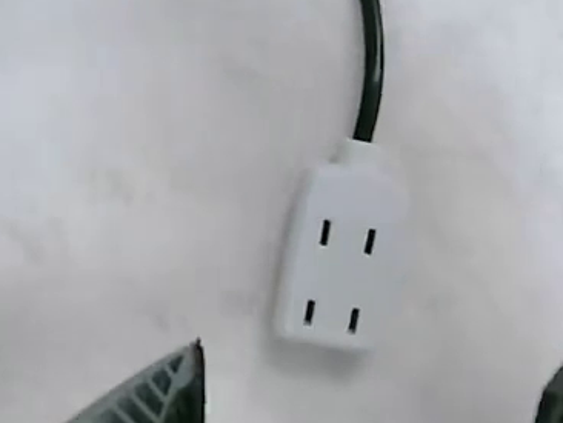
In camera coordinates, the spot at pixel 80,82 has a depth of 0.174 m.
The spot at pixel 48,303 appears at a camera distance of 0.188 m.
The white socket at 336,256 has a depth from the camera of 0.188 m.
The distance of the spot at pixel 103,51 from the white socket at 336,256 is about 0.080 m.
The distance between the camera and the spot at pixel 369,223 comes out to 0.186 m.
The distance from the camera to the spot at pixel 108,126 is 0.177 m.
The segment joining the spot at pixel 469,348 and the spot at pixel 80,82 has a length of 0.125 m.
The distance of the spot at pixel 369,223 from the spot at pixel 556,140 is about 0.050 m.
